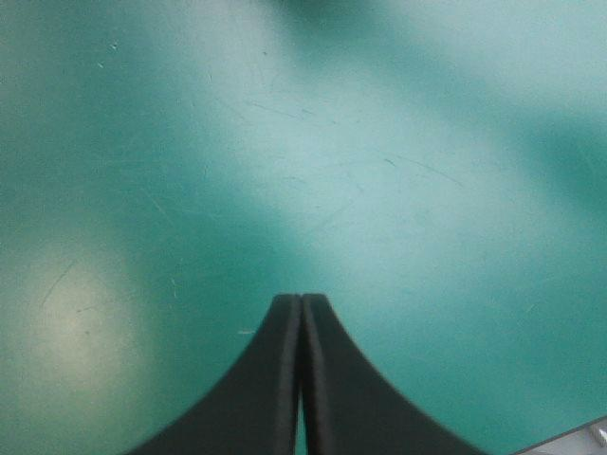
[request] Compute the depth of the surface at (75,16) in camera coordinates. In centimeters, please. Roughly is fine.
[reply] 28 cm
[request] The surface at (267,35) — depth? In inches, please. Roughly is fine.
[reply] 11 in
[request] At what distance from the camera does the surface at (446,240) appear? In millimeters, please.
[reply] 291 mm
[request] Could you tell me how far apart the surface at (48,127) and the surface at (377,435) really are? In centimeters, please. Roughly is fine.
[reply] 27 cm
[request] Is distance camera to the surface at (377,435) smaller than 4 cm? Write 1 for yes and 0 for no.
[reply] 0
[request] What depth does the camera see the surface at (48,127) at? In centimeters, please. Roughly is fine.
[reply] 27 cm
